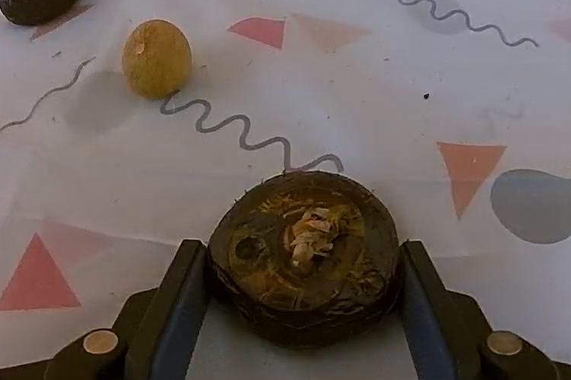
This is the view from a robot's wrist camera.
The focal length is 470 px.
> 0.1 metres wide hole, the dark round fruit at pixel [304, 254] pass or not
yes
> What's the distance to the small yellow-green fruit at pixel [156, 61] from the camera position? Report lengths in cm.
About 15.3 centimetres from the camera.
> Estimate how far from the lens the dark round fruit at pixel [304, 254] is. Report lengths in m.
0.098 metres, roughly.
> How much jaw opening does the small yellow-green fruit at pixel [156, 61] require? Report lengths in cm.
2.5 centimetres, roughly.
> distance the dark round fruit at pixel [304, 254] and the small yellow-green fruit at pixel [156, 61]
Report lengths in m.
Around 0.089 metres.
